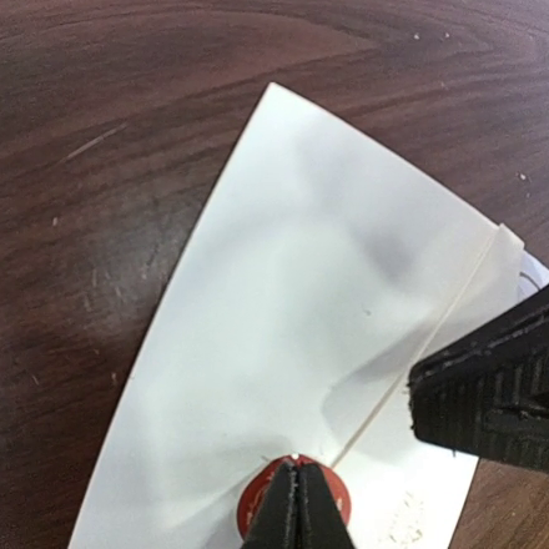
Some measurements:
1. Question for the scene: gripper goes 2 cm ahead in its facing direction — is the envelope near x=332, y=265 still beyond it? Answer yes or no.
Yes
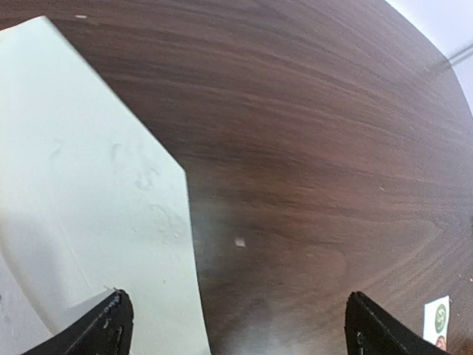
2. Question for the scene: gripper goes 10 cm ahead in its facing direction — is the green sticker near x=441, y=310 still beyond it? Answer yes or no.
No
